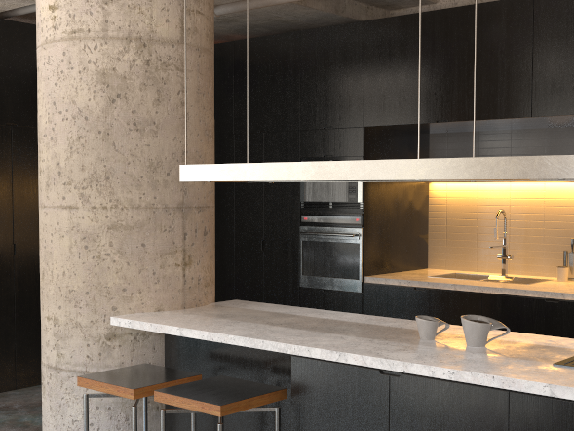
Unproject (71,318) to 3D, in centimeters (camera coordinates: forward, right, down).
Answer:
(500, -125, 60)

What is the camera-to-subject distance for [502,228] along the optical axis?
24.1 feet

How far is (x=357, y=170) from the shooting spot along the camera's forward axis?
12.9 ft

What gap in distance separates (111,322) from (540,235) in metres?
3.87

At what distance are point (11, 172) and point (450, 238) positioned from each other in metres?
3.79

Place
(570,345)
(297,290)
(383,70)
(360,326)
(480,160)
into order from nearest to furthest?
(480,160) < (570,345) < (360,326) < (383,70) < (297,290)

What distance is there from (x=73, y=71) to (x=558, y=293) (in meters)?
3.55

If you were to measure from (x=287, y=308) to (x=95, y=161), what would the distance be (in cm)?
140

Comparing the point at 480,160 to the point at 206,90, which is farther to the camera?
the point at 206,90

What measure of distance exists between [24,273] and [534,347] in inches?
185

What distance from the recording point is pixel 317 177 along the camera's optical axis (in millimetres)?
4099

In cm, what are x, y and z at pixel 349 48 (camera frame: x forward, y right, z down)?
(711, 51, -136)

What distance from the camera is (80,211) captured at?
4952 mm

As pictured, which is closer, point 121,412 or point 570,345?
point 570,345

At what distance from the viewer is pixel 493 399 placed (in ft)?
10.7

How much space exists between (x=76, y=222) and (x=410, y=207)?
11.4 ft

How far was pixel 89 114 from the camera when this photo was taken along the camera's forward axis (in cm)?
492

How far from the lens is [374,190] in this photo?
23.5 feet

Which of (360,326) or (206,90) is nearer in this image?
(360,326)

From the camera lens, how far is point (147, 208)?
4.96 metres

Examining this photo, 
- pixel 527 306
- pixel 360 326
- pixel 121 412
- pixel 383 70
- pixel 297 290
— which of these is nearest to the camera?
pixel 360 326

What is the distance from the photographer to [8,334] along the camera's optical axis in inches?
279

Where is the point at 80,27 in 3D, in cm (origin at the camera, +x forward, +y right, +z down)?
(492, -116, -105)
